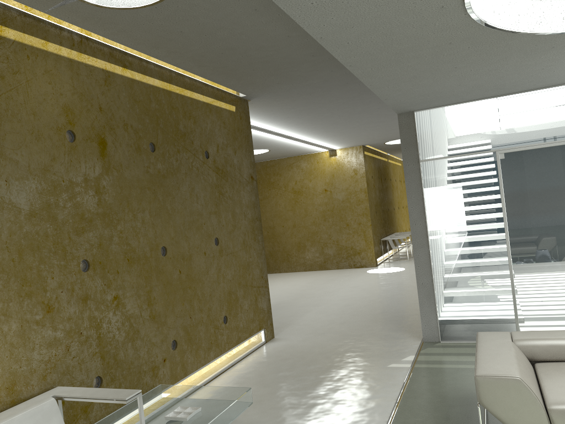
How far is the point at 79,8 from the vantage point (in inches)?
138

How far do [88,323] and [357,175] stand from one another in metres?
10.3

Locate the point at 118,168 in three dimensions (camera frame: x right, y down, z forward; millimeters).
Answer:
(-1409, -378, 4216)

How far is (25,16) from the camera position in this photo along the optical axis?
11.4ft

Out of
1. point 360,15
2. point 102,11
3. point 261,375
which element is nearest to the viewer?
point 360,15

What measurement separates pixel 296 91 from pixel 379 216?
830cm

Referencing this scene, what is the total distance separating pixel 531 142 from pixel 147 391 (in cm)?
459

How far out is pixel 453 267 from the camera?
5.60 metres

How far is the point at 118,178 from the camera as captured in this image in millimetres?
4195

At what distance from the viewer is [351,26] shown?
282cm

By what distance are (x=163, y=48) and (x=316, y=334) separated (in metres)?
4.14

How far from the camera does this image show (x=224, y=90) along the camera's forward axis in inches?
241

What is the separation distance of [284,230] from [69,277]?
34.9 ft

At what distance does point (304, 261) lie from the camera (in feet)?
45.6

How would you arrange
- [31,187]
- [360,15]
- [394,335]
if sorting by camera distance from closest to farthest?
[360,15]
[31,187]
[394,335]

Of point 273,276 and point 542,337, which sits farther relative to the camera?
point 273,276

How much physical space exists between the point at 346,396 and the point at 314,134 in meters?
6.97

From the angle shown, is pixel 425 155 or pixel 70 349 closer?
pixel 70 349

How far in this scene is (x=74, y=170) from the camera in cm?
375

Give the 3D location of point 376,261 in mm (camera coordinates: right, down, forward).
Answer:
(2522, 1346, 13194)

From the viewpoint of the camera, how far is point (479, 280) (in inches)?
217

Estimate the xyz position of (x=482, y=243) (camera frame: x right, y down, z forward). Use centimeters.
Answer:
(224, 35, 548)

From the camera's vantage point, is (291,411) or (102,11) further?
(291,411)
